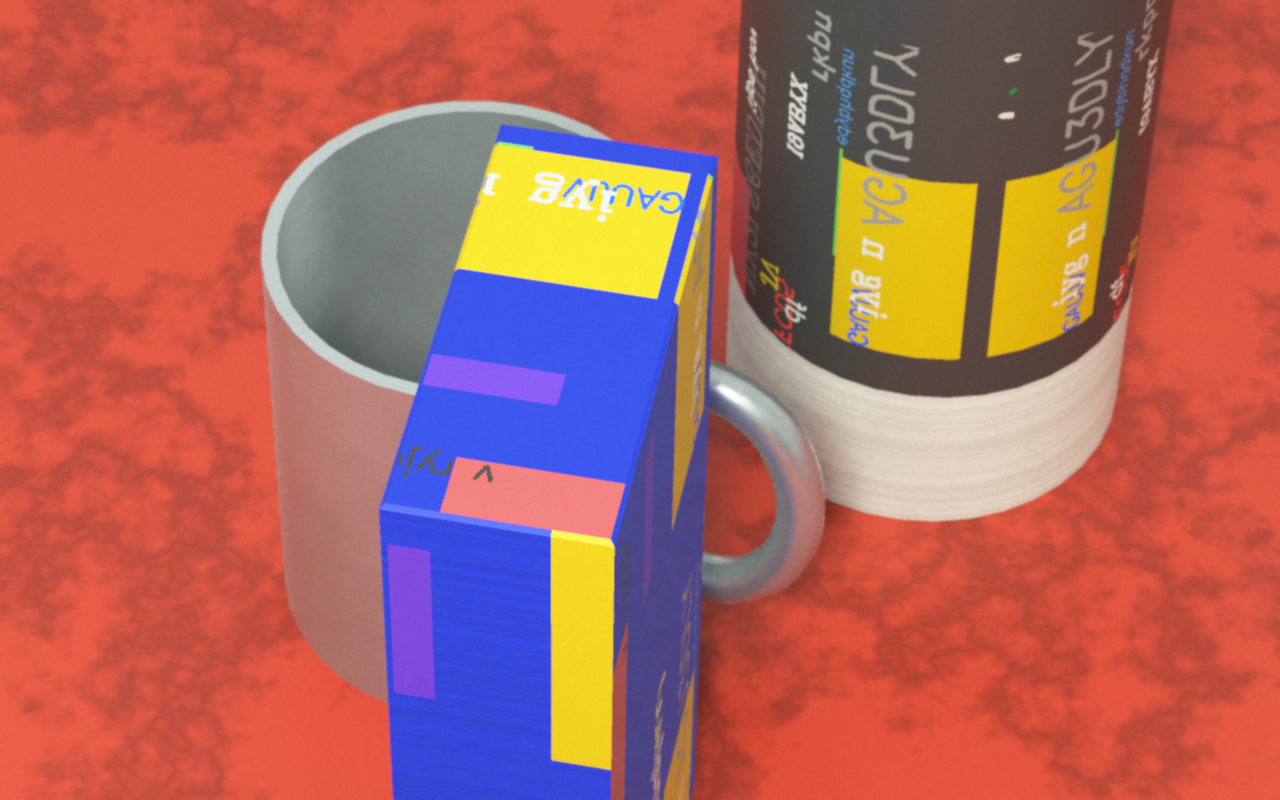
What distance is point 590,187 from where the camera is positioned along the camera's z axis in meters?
0.738

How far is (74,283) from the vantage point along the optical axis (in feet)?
3.196

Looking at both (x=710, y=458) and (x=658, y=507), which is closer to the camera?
(x=658, y=507)

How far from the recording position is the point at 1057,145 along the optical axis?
85.1 centimetres

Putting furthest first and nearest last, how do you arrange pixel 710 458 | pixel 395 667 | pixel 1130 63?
pixel 710 458 > pixel 1130 63 > pixel 395 667

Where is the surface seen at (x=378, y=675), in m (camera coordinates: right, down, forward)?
(-0.054, 0.057, 0.888)

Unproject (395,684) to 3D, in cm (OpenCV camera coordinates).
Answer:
(-4.1, 4.8, 72.2)

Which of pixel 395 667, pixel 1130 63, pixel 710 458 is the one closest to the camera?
pixel 395 667

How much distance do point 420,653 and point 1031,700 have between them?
0.718 ft

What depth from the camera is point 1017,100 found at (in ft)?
2.747

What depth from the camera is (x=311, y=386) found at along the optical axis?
2.740ft

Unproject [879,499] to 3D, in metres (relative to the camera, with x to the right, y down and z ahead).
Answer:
(0.052, 0.022, 0.927)

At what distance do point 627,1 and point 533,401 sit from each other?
0.351 metres

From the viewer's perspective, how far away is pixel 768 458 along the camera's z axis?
84.5cm

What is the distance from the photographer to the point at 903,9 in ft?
2.695

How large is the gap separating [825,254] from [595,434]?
190 mm

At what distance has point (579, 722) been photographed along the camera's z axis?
2.362 feet

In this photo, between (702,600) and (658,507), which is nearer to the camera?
(658,507)

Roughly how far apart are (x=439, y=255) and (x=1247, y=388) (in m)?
0.189

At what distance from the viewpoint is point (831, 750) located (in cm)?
88.7

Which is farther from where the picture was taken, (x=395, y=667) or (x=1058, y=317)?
(x=1058, y=317)

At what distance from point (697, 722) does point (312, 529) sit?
0.091 meters

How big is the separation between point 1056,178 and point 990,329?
0.042 metres
